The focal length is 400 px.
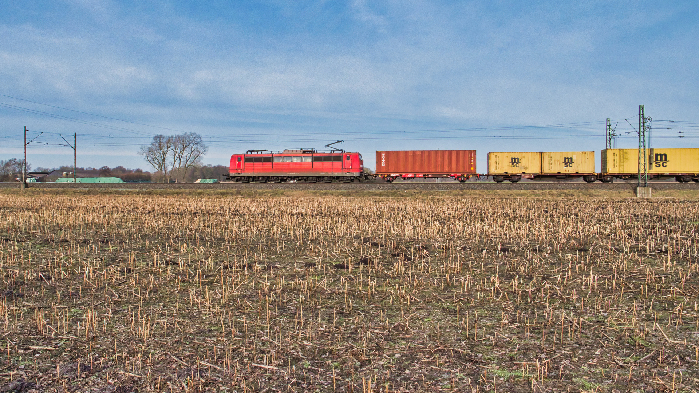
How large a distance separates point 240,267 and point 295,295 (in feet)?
6.66

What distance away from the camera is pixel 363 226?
42.2 feet

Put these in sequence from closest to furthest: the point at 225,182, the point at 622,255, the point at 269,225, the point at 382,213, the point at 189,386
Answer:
the point at 189,386
the point at 622,255
the point at 269,225
the point at 382,213
the point at 225,182

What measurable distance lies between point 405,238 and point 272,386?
7699 millimetres

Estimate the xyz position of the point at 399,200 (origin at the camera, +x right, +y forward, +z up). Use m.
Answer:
(2.90, 23.64, -0.22)

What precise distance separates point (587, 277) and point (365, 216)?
32.4 ft

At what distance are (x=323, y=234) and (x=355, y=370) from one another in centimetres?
800

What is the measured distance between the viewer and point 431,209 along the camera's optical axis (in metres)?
18.6

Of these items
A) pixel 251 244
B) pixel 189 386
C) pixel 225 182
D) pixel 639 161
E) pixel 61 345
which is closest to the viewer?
pixel 189 386

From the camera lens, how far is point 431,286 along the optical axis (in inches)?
242

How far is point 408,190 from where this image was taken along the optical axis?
27.4 meters

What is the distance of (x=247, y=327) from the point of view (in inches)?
175

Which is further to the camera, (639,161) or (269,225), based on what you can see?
(639,161)

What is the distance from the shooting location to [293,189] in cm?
2909

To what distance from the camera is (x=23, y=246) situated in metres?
9.38

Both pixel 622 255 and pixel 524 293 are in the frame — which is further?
pixel 622 255

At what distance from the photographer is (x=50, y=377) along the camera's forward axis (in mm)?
3406

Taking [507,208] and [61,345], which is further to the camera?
[507,208]

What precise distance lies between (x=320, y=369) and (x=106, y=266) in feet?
18.4

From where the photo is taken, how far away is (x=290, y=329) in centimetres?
441

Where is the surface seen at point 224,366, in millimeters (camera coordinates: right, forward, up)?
(-1095, 3535, -1486)

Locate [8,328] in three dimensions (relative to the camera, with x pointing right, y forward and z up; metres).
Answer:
(-3.72, 4.42, -1.44)

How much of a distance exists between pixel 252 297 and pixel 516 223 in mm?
10402
